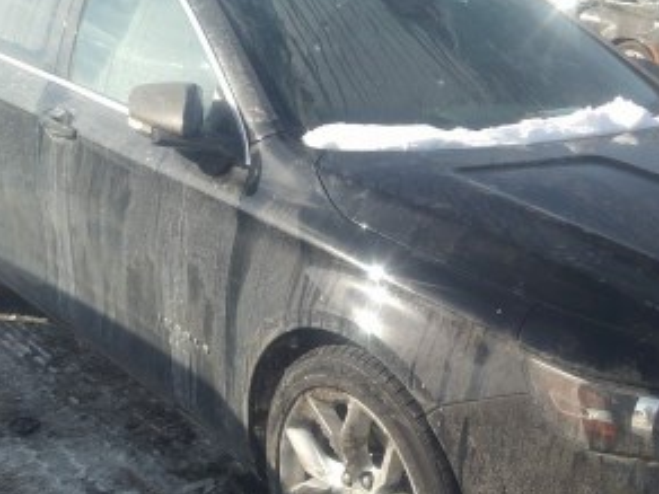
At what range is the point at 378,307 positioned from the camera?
7.94 ft

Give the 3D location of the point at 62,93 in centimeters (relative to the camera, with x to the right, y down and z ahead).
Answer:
(-90, -51, 376)

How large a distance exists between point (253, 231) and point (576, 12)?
26.2 ft

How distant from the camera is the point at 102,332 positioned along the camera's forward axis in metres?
3.61

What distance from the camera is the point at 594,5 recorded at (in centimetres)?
996

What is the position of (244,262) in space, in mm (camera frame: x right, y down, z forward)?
(-219, 43, 2844)

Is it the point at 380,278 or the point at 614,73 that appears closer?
the point at 380,278

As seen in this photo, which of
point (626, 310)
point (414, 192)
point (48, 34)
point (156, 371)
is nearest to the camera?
point (626, 310)

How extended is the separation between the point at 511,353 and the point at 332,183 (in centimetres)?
73

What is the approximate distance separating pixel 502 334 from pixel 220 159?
1.07 metres

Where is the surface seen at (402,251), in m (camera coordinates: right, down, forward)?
(0.17, 0.01, 2.43)

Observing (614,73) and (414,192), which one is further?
(614,73)

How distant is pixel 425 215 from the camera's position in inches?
98.3

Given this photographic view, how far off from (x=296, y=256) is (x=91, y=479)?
1.29m

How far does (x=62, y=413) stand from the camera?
13.0ft

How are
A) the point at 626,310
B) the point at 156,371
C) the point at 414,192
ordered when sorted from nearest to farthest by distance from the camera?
the point at 626,310 → the point at 414,192 → the point at 156,371

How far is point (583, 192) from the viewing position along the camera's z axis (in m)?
2.63

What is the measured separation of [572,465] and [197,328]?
51.3 inches

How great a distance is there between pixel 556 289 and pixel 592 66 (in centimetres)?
171

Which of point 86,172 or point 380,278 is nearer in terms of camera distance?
point 380,278

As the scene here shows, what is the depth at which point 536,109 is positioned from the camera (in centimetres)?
331

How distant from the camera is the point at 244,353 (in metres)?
2.85

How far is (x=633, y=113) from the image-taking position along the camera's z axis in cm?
341
